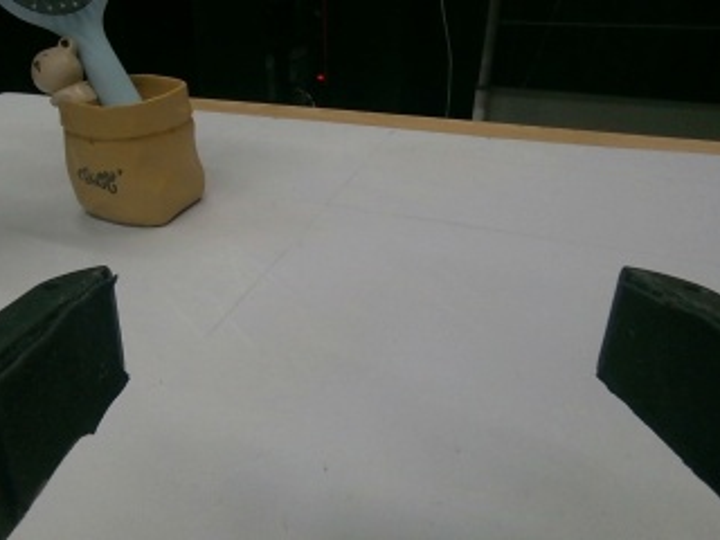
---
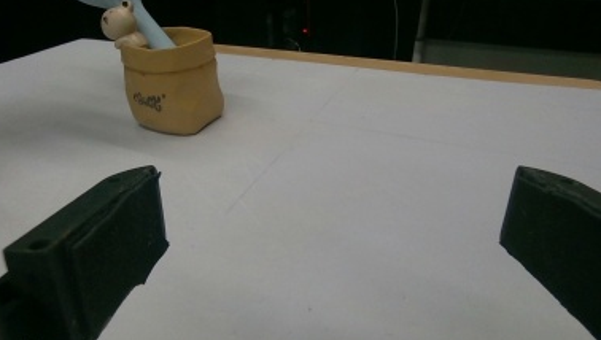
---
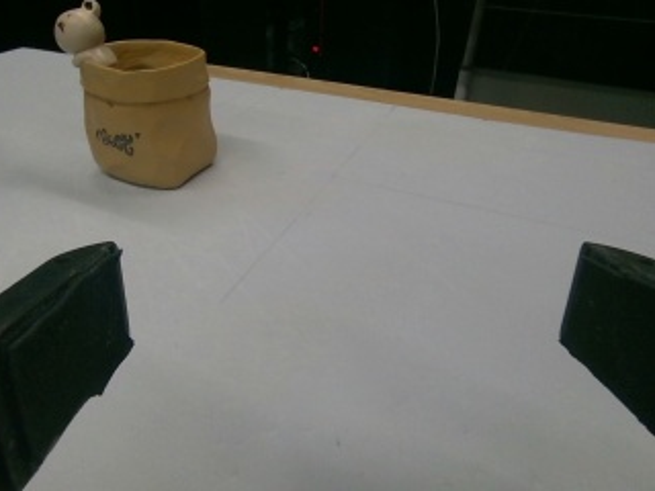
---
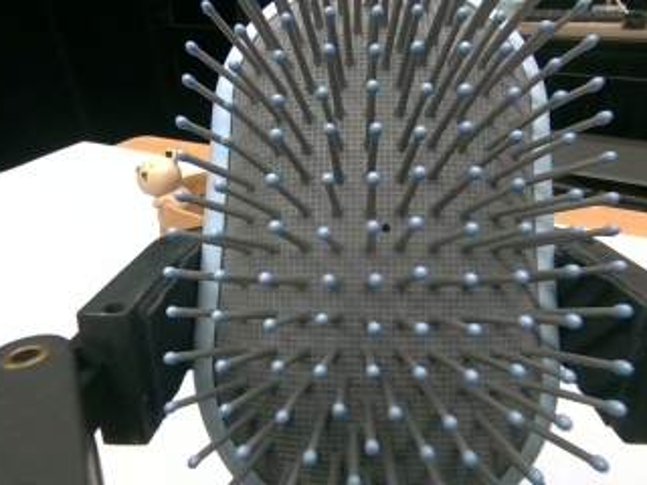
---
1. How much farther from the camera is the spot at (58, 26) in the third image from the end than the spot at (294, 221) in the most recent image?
110.8 centimetres
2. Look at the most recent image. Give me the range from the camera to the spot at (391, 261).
8.2 centimetres
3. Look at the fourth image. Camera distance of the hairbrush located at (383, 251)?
8.2 centimetres
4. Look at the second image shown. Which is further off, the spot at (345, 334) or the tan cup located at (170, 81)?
The tan cup located at (170, 81)
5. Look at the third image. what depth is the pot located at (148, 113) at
25.4 centimetres
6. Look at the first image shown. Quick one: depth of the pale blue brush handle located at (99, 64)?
26.8 centimetres
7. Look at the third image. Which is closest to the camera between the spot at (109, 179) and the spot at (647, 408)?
The spot at (647, 408)
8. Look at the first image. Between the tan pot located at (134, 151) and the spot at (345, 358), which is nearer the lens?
The spot at (345, 358)
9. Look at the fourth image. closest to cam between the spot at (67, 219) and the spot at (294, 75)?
The spot at (294, 75)
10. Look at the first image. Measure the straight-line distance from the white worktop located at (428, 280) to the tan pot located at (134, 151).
17.9 centimetres
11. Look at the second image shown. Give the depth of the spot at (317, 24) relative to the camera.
195.2 centimetres
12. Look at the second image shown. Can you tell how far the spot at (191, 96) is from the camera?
28.7 centimetres
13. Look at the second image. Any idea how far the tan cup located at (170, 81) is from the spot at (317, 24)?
185.0 centimetres
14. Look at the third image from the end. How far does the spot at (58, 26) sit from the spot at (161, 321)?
141.5 centimetres
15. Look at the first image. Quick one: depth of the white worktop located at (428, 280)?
24.8 centimetres
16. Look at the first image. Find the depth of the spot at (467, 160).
37.1 centimetres
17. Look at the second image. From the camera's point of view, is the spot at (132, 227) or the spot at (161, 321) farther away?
The spot at (161, 321)
